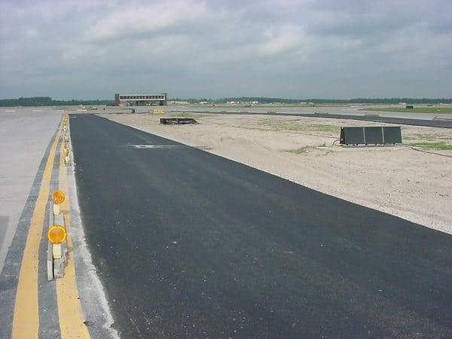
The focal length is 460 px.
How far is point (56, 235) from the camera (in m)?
4.94
